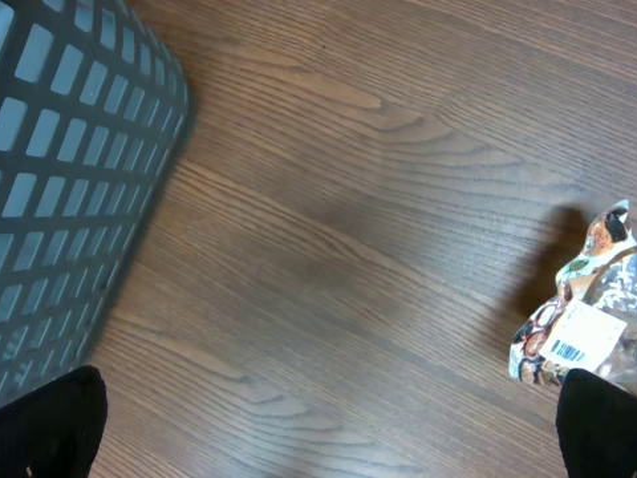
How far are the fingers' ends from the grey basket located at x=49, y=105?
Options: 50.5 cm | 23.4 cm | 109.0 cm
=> 23.4 cm
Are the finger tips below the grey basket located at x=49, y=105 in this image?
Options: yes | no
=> yes
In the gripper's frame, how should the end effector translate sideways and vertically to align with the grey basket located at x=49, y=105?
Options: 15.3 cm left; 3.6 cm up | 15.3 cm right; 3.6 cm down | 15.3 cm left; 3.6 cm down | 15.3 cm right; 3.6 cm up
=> 15.3 cm left; 3.6 cm up
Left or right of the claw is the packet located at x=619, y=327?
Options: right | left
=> right
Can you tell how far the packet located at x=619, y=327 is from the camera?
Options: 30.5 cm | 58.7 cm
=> 30.5 cm
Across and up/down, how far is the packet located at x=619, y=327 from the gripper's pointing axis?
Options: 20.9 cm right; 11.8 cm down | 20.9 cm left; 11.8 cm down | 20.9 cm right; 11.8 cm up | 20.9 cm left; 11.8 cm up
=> 20.9 cm right; 11.8 cm down
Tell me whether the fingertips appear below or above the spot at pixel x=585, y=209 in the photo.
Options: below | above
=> below
